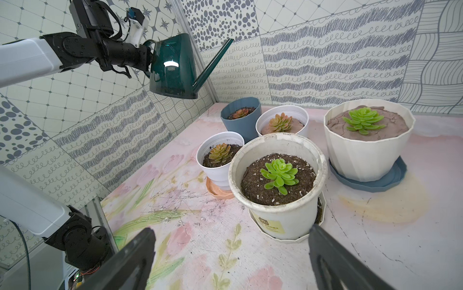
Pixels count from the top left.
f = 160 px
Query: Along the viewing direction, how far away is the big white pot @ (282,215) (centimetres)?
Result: 24.1 centimeters.
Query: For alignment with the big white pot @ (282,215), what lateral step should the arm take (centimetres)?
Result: 7.8 centimeters right.
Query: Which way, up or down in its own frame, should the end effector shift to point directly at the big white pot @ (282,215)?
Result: Down.
